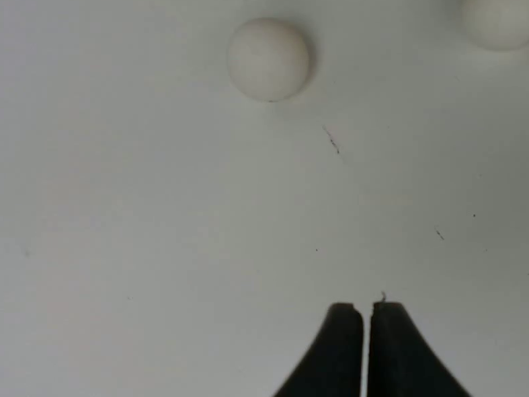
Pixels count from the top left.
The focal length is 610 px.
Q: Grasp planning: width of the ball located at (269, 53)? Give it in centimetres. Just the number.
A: 3.9
